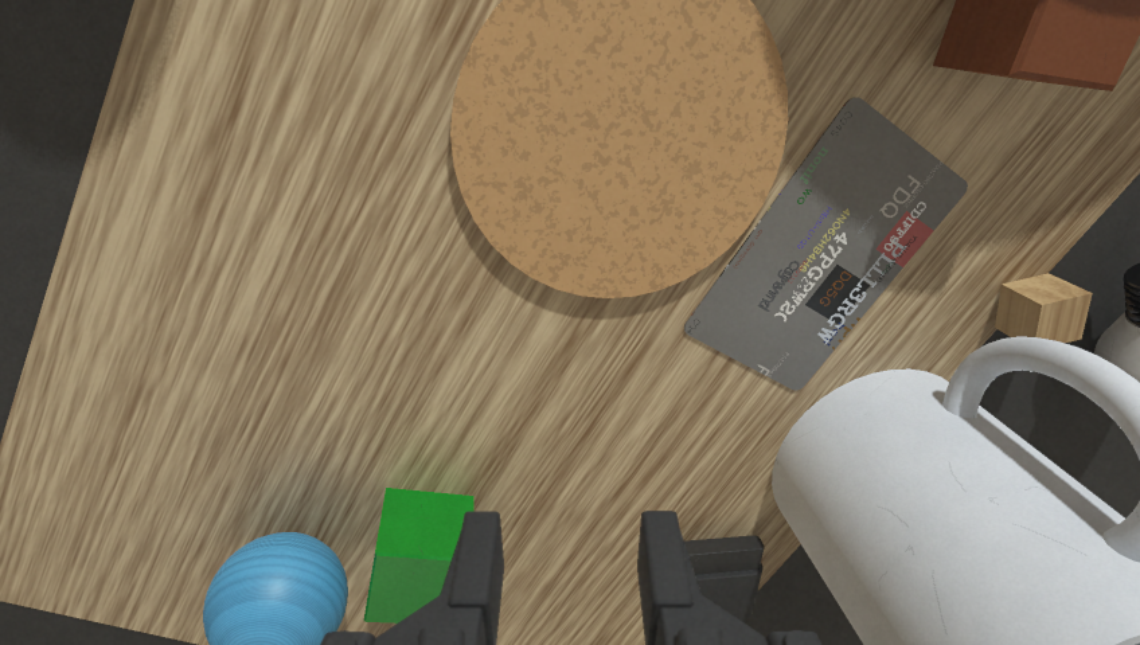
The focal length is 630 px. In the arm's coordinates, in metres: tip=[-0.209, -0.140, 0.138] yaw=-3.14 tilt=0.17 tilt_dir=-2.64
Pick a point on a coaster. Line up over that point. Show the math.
Coaster: at (619, 137)
Where the gripper would land: (531, 337)
Gap right in the image: about 0.025 m
Gap up in the image: about 0.062 m
Image right, in the arm's axes = (cos(yaw), sin(yaw)) = (cos(-3.14), sin(-3.14)) = (-1.000, -0.002)
Image up, in the arm's axes = (-sin(yaw), cos(yaw)) = (0.002, -1.000)
Move = gap right * image right + gap up * image up = 0.025 * (-1.000, -0.002) + 0.062 * (0.002, -1.000) = (-0.025, -0.062) m
Target = tip + move = (-0.209, -0.140) + (-0.025, -0.062) = (-0.234, -0.202) m
Length of the move = sqrt((-0.025)^2 + (-0.062)^2) = 0.067 m
Already lined up (within 0.02 m)? 0.067 >= 0.02, so no
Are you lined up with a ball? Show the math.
Ball: at (276, 593)
Where the gripper would land: (531, 337)
Gap right in the image: about -0.081 m
Gap up in the image: about -0.063 m
Image right, in the arm's axes = (cos(yaw), sin(yaw)) = (cos(-3.14), sin(-3.14)) = (-1.000, -0.002)
Image up, in the arm's axes = (-sin(yaw), cos(yaw)) = (0.002, -1.000)
Move = gap right * image right + gap up * image up = -0.081 * (-1.000, -0.002) + (-0.063) * (0.002, -1.000) = (0.081, 0.063) m
Target = tip + move = (-0.209, -0.140) + (0.081, 0.063) = (-0.128, -0.077) m
Length of the move = sqrt(0.081^2 + 0.063^2) = 0.103 m
Lined up (within 0.02 m)? 0.103 >= 0.02, so no
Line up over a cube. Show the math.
Cube: at (413, 551)
Where the gripper would land: (531, 337)
Gap right in the image: about -0.041 m
Gap up in the image: about -0.058 m
Image right, in the arm's axes = (cos(yaw), sin(yaw)) = (cos(-3.14), sin(-3.14)) = (-1.000, -0.002)
Image up, in the arm's axes = (-sin(yaw), cos(yaw)) = (0.002, -1.000)
Move = gap right * image right + gap up * image up = -0.041 * (-1.000, -0.002) + (-0.058) * (0.002, -1.000) = (0.041, 0.058) m
Target = tip + move = (-0.209, -0.140) + (0.041, 0.058) = (-0.168, -0.082) m
Length of the move = sqrt(0.041^2 + 0.058^2) = 0.071 m
Already lined up (within 0.02 m)? 0.071 >= 0.02, so no
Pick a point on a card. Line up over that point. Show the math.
Card: at (827, 247)
Where the gripper would land: (531, 337)
Gap right in the image: about 0.095 m
Gap up in the image: about 0.025 m
Image right, in the arm's axes = (cos(yaw), sin(yaw)) = (cos(-3.14), sin(-3.14)) = (-1.000, -0.002)
Image up, in the arm's axes = (-sin(yaw), cos(yaw)) = (0.002, -1.000)
Move = gap right * image right + gap up * image up = 0.095 * (-1.000, -0.002) + 0.025 * (0.002, -1.000) = (-0.095, -0.025) m
Target = tip + move = (-0.209, -0.140) + (-0.095, -0.025) = (-0.304, -0.165) m
Length of the move = sqrt((-0.095)^2 + (-0.025)^2) = 0.098 m
Already lined up (within 0.02 m)? 0.098 >= 0.02, so no
